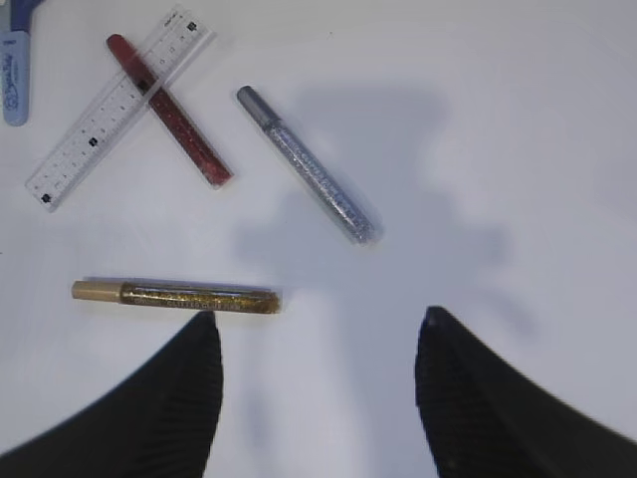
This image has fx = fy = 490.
Prompt: Which way must you shift to be aligned with the ruler: left or right?
Response: Left.

Prompt: what sideways move puts the gripper in line with the gold pen at (175, 296)?
Response: 0.083 m left.

Prompt: Find: distance between gripper tips and the red pen at (169, 111).
Response: About 0.242 m.

Prompt: How far would my fingertips travel in a straight line to get to the silver pen at (310, 165)?
Response: About 0.193 m.

Prompt: What distance is the ruler from the camera at?
Response: About 0.327 m.

